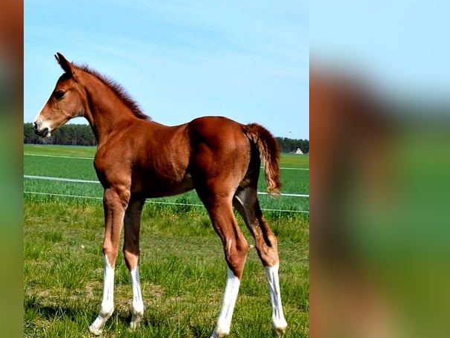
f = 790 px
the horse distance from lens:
3.6 meters.
